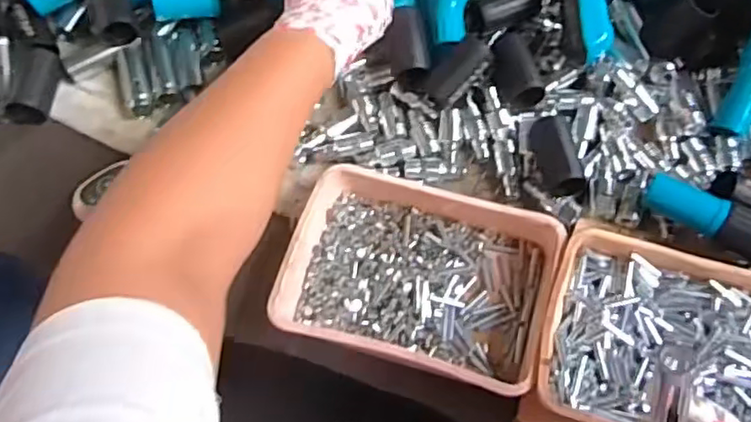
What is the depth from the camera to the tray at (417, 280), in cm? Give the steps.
Edge pixels: (287, 246), (545, 313)
Physical span across the view ~ 20.5 cm
Span in the image = sqrt((545 - 287)**2 + (313 - 246)**2) = 267 px
Focal length ~ 620 px
Depth = focal length * physical span / span in the image = 620 * 20.5 / 267 = 47.6 cm
